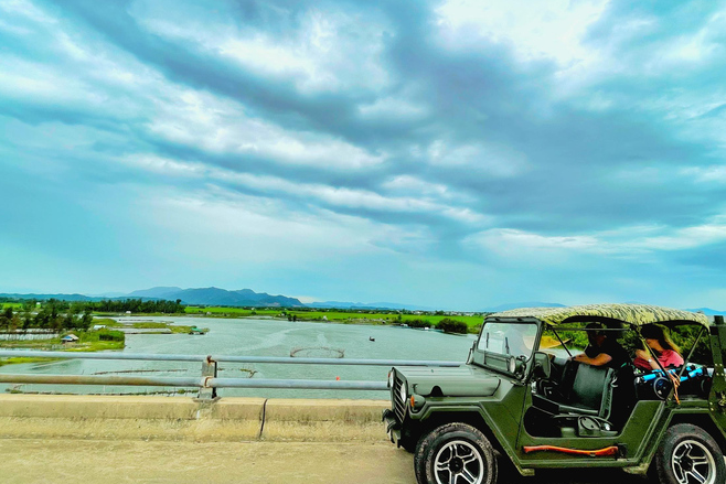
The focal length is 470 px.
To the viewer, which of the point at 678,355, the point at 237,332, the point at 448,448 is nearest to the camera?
the point at 448,448

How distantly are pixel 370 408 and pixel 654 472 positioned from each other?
338cm

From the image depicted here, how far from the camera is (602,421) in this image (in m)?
4.65

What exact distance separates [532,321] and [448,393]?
49.6 inches

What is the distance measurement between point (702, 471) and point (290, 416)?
4.76 metres

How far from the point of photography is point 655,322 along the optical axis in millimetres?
4882

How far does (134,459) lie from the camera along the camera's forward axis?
17.4 ft

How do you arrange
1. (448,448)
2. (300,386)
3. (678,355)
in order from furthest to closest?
(300,386) > (678,355) > (448,448)

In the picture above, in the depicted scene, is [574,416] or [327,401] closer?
[574,416]

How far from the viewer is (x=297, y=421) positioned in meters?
6.35

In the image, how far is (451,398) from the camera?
438 cm

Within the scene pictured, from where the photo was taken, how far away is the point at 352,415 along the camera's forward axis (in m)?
6.40

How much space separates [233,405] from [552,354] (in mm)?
4260

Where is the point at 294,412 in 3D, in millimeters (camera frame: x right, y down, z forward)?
(-937, 2352, 6346)

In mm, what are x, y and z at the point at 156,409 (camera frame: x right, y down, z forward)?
(-2788, 2281, 6323)

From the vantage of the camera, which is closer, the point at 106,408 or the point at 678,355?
the point at 678,355

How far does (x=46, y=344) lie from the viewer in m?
58.8

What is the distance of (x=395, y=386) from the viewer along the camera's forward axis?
526 cm

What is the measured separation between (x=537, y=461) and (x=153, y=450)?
14.4 ft

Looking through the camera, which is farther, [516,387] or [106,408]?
[106,408]

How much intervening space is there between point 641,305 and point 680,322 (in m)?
0.46

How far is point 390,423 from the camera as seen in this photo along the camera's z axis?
490 cm

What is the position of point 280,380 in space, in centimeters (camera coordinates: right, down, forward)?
(-115, 196, 652)
